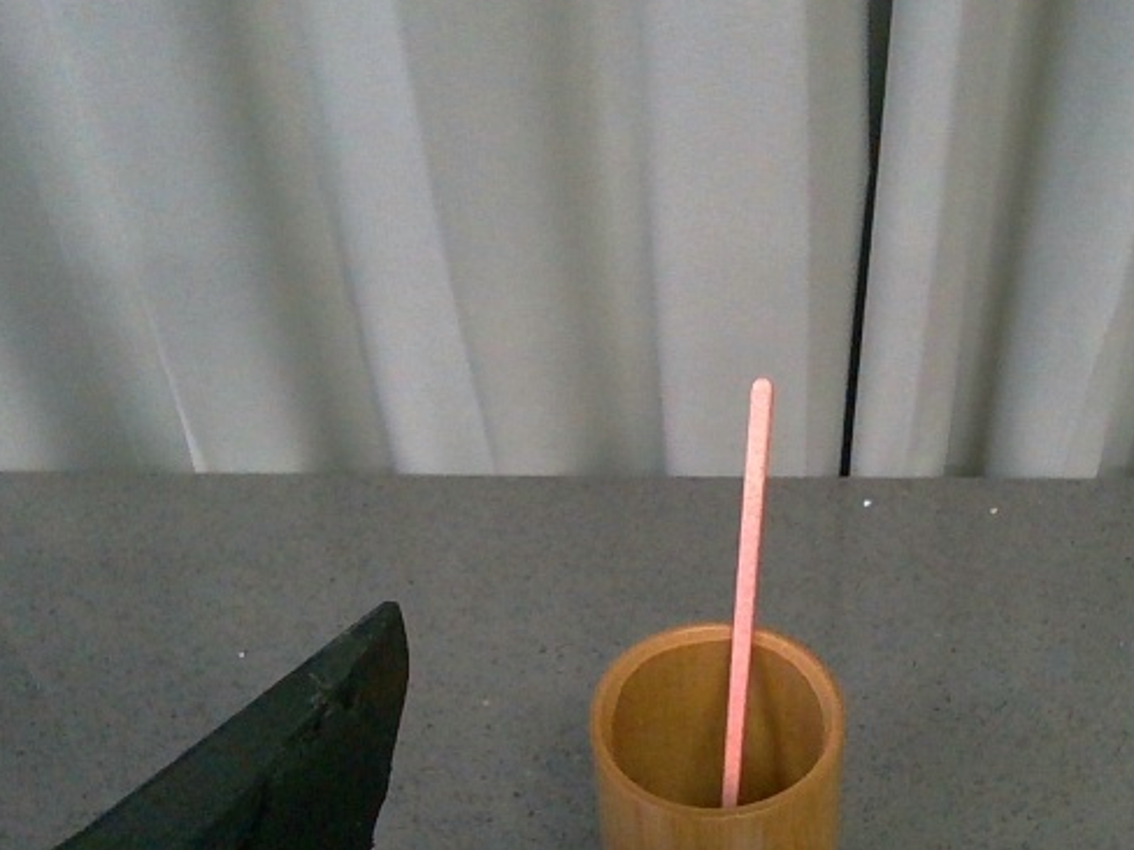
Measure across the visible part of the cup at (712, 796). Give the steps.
Real size ≈ 7.2 cm
Opposite edges: (598, 796), (837, 796)
Size in the image = 837 − 598 = 239 px
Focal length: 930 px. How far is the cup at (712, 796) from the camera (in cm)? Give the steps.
Depth = focal length × real size ÷ size in the image = 930 × 7.2 ÷ 239 = 28.0 cm
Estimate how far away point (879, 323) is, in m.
0.595
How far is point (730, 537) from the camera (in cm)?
59.0
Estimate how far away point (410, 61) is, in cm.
49.4
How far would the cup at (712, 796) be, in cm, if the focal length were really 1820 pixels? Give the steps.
Depth = focal length × real size ÷ size in the image = 1820 × 7.2 ÷ 239 = 54.8 cm
